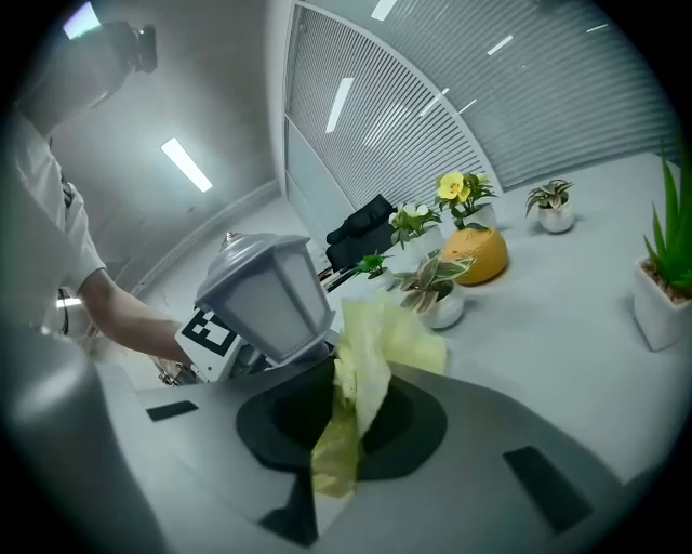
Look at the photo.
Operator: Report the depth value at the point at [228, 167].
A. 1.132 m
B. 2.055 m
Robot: B. 2.055 m
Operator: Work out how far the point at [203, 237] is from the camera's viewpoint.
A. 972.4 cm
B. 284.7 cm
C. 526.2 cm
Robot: B. 284.7 cm
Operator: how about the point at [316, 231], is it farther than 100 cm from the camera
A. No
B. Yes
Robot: B. Yes
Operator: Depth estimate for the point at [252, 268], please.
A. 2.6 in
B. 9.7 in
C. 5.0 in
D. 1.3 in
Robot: A. 2.6 in
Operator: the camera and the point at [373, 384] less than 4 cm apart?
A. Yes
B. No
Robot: B. No
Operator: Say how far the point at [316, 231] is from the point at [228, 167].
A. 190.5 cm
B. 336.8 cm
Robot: A. 190.5 cm
